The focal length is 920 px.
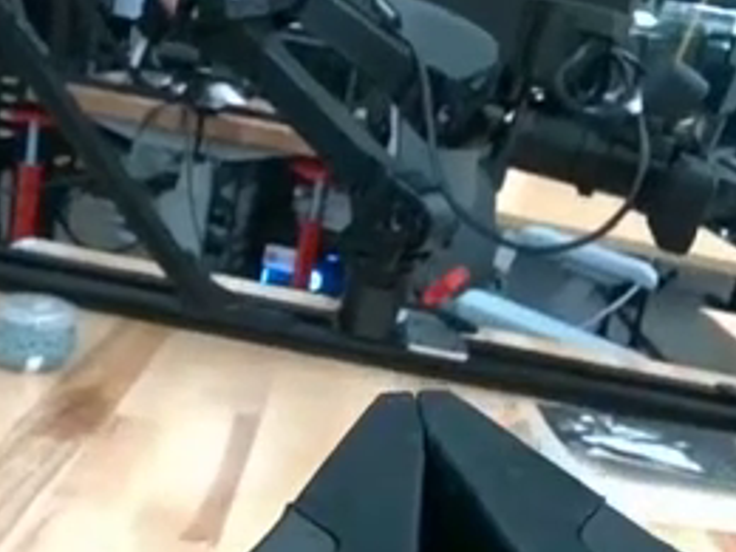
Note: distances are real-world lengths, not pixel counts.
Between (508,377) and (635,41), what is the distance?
279 millimetres

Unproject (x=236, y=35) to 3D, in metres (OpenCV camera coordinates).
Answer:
(-0.108, -0.196, 0.751)

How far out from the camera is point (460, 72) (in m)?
0.704

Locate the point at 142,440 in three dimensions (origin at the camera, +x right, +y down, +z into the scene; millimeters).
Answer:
(-134, 97, 545)

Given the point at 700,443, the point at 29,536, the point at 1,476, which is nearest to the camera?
the point at 29,536

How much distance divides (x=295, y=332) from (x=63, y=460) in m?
0.281

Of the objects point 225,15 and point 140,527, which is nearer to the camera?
point 140,527

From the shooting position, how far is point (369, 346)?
757 millimetres

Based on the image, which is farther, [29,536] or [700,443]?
[700,443]

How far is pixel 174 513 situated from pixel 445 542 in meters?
0.412

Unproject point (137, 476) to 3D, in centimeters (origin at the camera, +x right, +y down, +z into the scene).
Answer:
(-12.6, 11.0, 50.2)

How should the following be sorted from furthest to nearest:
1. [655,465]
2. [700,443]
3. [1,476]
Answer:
[700,443] > [655,465] > [1,476]

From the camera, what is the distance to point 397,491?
79 mm

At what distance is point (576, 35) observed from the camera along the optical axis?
2.184 feet

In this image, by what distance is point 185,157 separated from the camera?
2.205 metres

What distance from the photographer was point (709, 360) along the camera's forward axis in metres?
1.084

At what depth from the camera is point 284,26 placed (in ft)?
2.538

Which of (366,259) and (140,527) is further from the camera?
(366,259)

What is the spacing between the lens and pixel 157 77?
7.627 feet

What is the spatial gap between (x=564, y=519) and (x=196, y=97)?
2212mm

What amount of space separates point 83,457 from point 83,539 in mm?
84

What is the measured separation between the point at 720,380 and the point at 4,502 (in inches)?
26.39

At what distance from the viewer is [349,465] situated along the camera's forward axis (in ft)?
0.276
